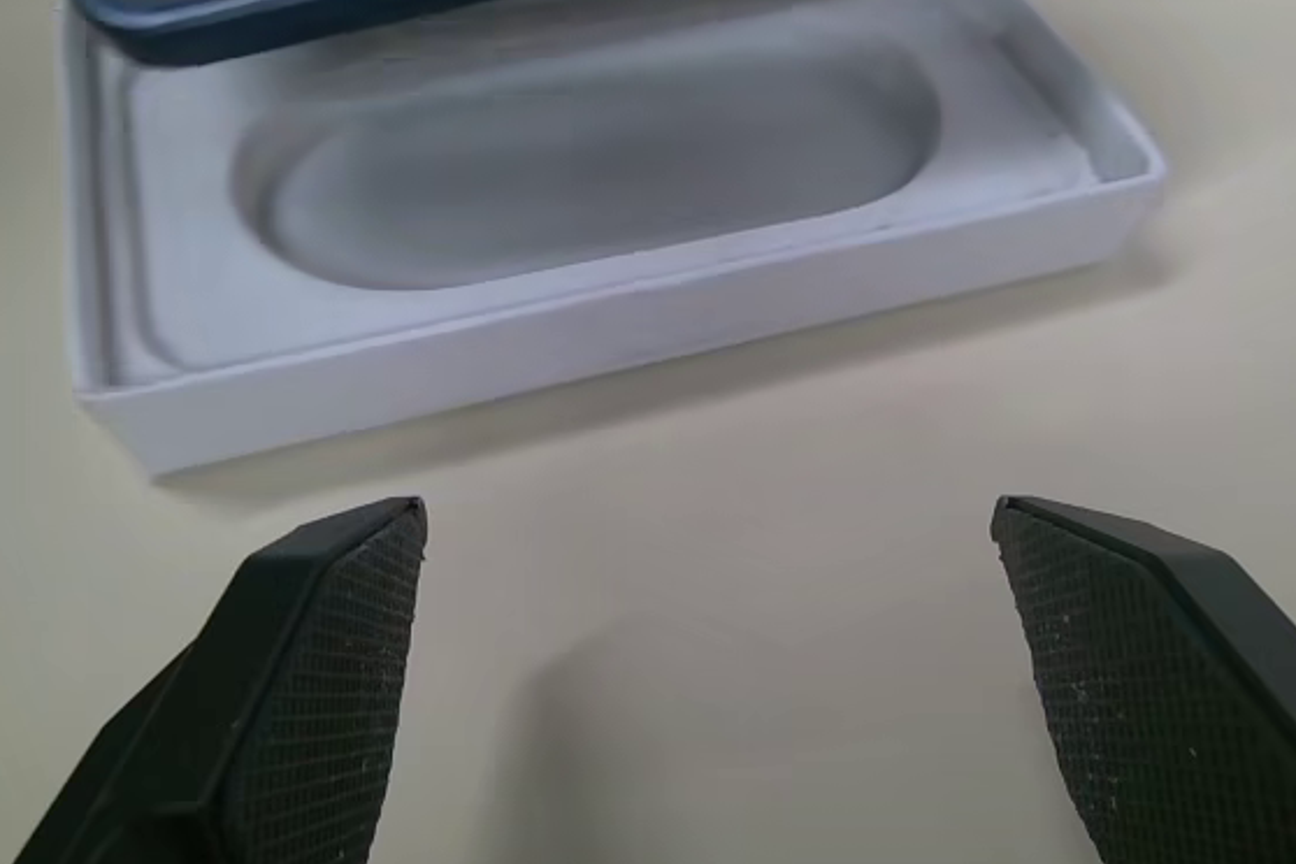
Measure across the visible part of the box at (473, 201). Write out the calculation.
Real size ≈ 19.0 cm
Edge pixels: (72, 250), (1133, 122)
Size in the image = √((1133 − 72)² + (250 − 122)²) = 1069 px
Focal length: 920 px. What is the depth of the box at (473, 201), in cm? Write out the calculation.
Depth = focal length × real size ÷ size in the image = 920 × 19.0 ÷ 1069 = 16.4 cm
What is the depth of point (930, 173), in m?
0.174
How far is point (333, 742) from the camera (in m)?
0.072
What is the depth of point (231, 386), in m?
0.137
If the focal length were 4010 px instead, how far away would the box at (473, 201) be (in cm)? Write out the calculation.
Depth = focal length × real size ÷ size in the image = 4010 × 19.0 ÷ 1069 = 71.3 cm
